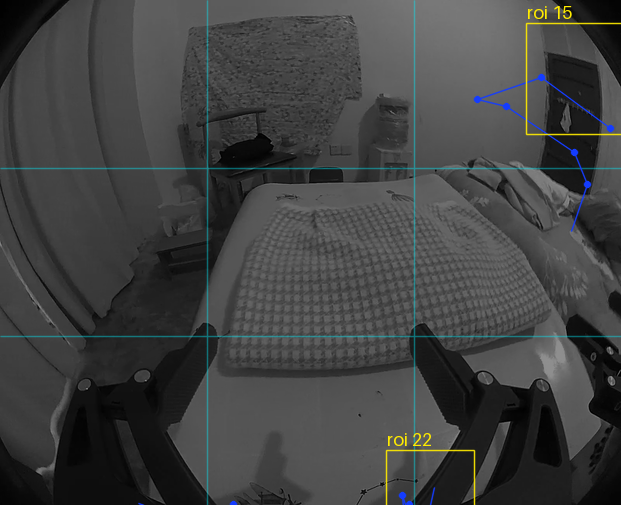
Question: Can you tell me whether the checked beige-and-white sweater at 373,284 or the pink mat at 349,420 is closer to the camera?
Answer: the pink mat

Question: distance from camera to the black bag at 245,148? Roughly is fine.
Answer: 110 centimeters

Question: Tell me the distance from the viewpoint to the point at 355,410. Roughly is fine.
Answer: 20 centimeters

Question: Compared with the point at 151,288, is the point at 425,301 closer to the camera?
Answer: yep

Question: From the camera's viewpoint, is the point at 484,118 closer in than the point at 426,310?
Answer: nope

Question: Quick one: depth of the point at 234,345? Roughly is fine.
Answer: 23 centimeters

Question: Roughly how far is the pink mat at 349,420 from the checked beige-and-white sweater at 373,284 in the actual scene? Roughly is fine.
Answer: 15 centimeters

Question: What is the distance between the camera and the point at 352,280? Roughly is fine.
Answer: 28 centimeters

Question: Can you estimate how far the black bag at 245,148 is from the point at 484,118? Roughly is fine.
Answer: 201 centimeters

